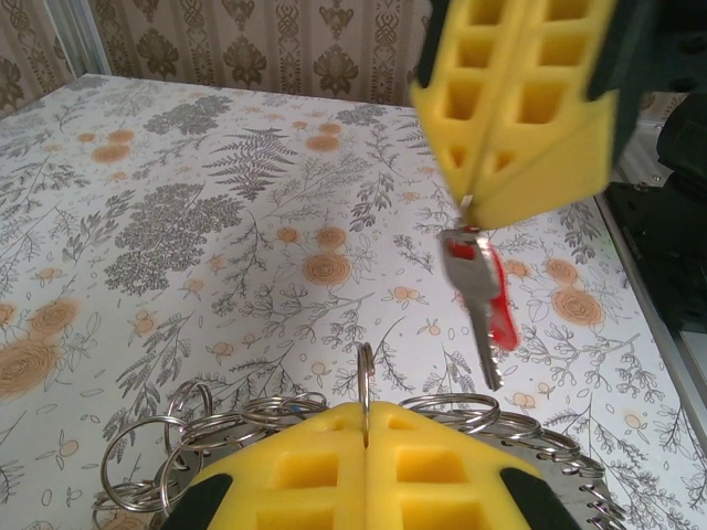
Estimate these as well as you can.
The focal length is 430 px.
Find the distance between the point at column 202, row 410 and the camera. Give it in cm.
Roughly 26.2 cm.

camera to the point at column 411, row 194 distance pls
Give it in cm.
Roughly 44.4 cm.

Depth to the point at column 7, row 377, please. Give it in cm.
Roughly 27.2 cm.

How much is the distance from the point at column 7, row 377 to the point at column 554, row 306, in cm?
Roughly 38.7 cm.

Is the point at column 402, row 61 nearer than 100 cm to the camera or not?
Yes.

